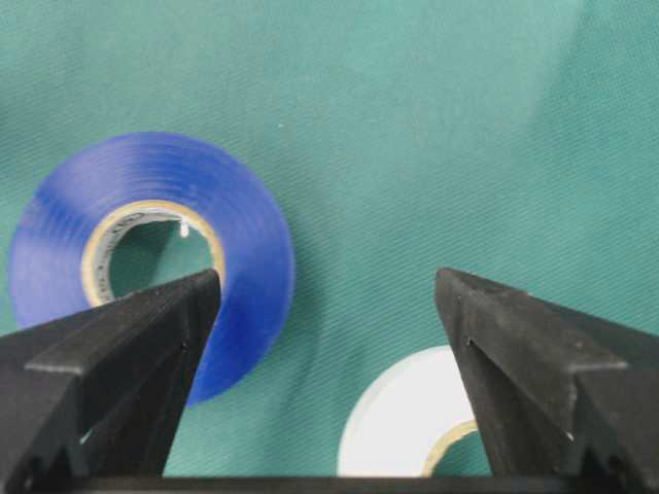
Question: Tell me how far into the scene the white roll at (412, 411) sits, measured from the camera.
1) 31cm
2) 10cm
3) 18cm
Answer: 3) 18cm

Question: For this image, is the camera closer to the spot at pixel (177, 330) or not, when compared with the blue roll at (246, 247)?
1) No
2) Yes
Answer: 2) Yes

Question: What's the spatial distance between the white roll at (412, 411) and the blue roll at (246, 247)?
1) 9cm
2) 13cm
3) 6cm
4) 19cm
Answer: 3) 6cm

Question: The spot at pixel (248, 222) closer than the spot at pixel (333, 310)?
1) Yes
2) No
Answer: 1) Yes

